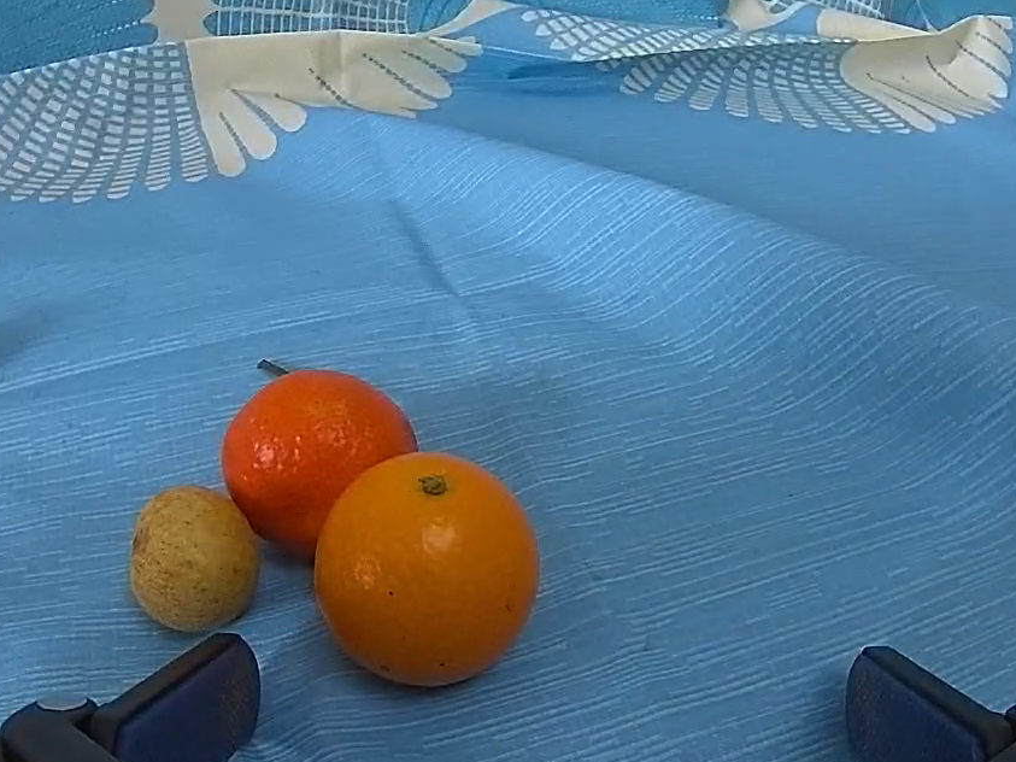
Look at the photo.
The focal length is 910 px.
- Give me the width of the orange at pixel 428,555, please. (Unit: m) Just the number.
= 0.035
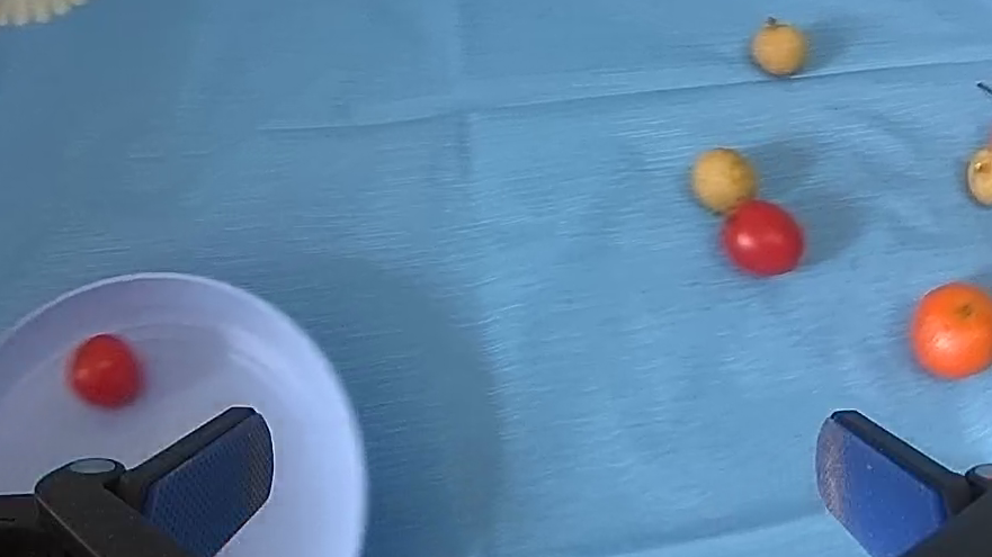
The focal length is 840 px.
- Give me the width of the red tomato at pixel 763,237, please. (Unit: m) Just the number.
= 0.033
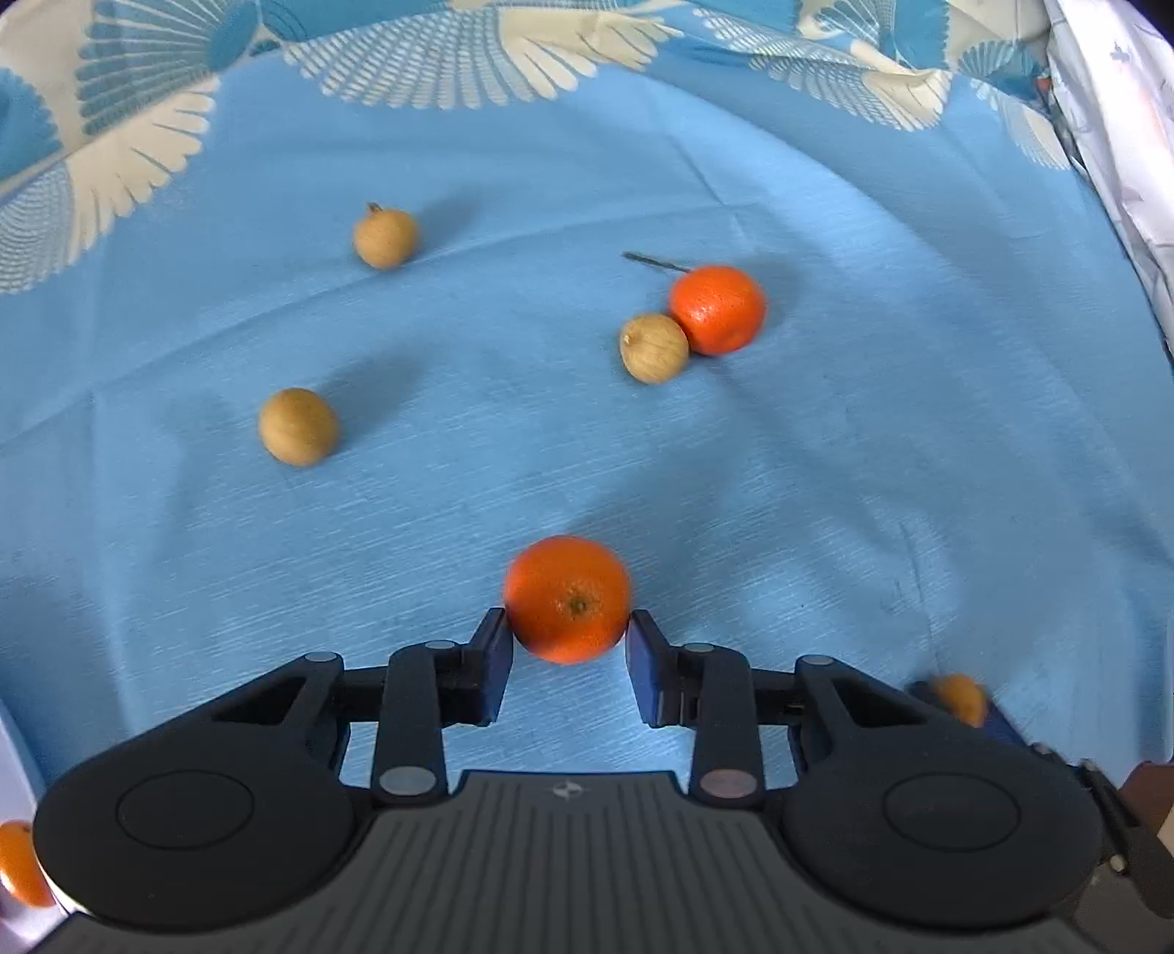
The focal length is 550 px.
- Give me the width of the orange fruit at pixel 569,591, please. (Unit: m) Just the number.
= 0.033
